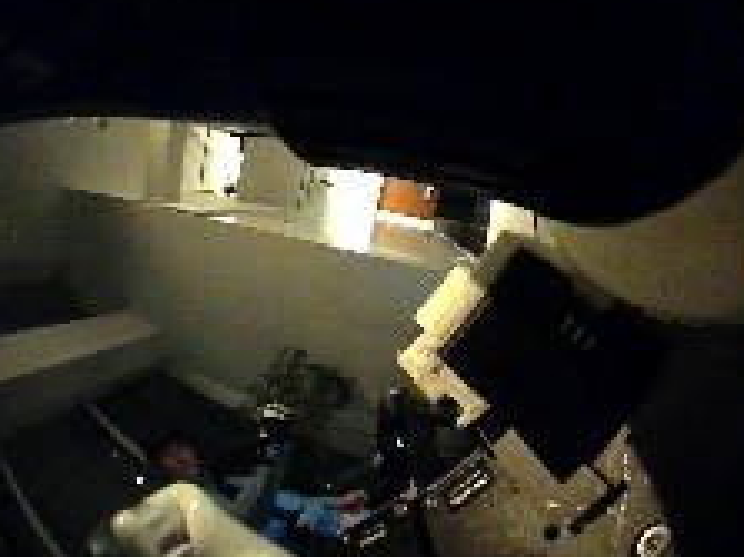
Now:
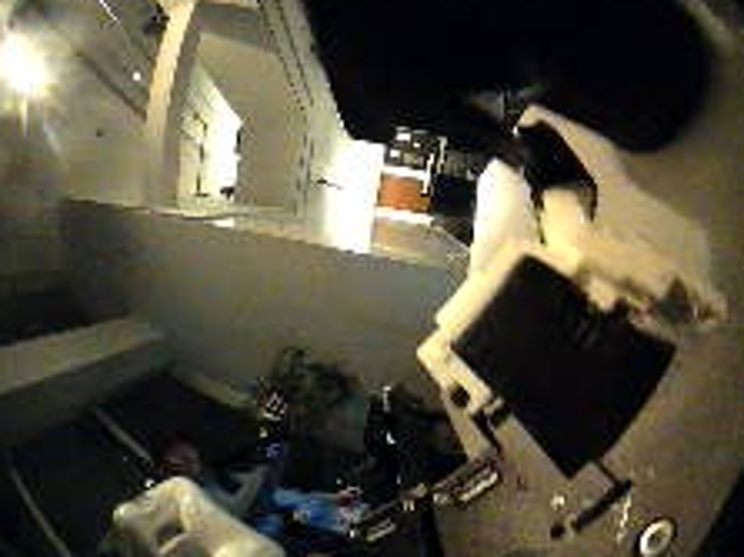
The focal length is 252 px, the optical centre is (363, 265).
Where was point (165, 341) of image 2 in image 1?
[162, 337]
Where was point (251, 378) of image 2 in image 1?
[250, 378]
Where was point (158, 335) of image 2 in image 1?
[156, 330]
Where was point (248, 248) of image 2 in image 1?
[248, 246]
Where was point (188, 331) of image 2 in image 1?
[185, 329]
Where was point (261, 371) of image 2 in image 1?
[260, 371]
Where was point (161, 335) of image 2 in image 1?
[159, 330]
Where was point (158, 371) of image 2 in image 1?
[155, 369]
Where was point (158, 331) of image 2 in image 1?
[156, 327]
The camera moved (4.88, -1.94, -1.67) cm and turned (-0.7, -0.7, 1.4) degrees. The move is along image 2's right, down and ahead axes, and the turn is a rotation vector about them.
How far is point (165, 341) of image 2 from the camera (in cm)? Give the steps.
Match in image 1: (162, 337)
Lens distortion: too large to triangulate
Depth by eye ≈ 241.7 cm
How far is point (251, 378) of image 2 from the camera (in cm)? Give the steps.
Match in image 1: (250, 378)
Lens distortion: too large to triangulate
Depth by eye ≈ 229.0 cm
